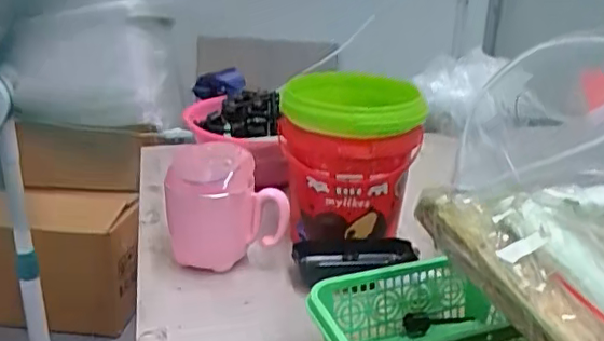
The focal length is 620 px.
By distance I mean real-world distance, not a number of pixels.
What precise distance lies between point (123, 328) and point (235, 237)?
1190mm

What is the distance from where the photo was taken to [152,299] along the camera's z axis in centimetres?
54.6

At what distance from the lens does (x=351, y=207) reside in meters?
0.560

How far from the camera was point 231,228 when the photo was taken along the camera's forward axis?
0.553m

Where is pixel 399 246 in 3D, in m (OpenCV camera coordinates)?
(0.091, 0.071, 0.577)

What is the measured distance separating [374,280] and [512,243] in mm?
150

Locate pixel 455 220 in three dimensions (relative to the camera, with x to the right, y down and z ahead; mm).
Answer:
(91, 30, 367)

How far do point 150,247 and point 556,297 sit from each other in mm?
412

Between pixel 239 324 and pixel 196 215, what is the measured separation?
0.103 meters

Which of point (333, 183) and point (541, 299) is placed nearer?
point (541, 299)

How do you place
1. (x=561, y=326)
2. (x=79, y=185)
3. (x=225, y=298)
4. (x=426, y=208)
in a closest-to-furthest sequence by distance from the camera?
(x=561, y=326) < (x=426, y=208) < (x=225, y=298) < (x=79, y=185)

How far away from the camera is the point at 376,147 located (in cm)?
53.5

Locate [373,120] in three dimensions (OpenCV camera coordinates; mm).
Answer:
(62, -43, 532)

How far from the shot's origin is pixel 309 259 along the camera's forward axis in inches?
22.30

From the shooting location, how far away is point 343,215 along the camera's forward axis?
0.563 metres

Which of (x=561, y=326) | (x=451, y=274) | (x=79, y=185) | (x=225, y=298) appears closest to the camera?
(x=561, y=326)

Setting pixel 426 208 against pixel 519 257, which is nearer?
pixel 519 257

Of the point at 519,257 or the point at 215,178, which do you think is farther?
the point at 215,178

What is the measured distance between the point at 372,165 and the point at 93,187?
131.5cm

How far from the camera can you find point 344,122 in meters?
0.532

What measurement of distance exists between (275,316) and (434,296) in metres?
0.127

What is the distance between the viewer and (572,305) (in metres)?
0.279

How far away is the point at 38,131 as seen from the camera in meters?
1.694
